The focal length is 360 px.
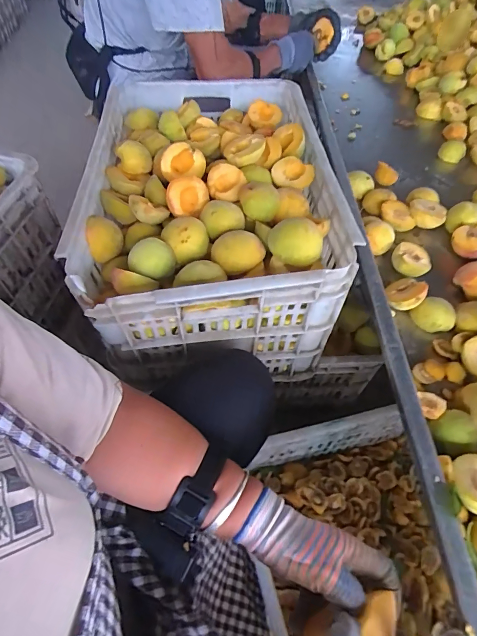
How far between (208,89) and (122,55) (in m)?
0.282

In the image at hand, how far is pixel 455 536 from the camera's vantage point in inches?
13.69

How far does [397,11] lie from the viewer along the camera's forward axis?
121.9 centimetres

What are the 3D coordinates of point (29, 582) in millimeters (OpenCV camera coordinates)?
(-108, 137, 188)

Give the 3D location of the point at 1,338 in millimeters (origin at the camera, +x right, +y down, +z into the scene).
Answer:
(-160, 14, 244)

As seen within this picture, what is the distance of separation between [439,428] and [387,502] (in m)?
0.283

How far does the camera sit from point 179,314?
16.97 inches

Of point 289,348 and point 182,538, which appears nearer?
point 182,538

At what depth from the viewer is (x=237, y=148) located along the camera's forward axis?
57.7 cm

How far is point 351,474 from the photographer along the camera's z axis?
0.679 m

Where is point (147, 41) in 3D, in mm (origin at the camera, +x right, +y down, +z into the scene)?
(-197, -596, 779)

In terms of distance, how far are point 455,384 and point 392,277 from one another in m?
0.219

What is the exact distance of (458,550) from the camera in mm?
340

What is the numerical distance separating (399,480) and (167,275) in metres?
0.584

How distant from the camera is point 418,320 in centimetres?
55.7

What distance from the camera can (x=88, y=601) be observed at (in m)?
0.212

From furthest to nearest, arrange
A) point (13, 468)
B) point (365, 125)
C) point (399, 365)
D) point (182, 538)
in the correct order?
point (365, 125) → point (399, 365) → point (182, 538) → point (13, 468)

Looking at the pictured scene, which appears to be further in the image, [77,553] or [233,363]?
[233,363]

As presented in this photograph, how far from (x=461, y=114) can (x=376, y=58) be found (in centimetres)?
40.1

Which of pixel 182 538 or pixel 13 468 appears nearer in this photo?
pixel 13 468

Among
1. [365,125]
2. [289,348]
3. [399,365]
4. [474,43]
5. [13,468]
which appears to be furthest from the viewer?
[474,43]

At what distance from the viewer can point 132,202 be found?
1.592ft

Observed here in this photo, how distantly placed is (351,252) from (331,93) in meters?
0.770
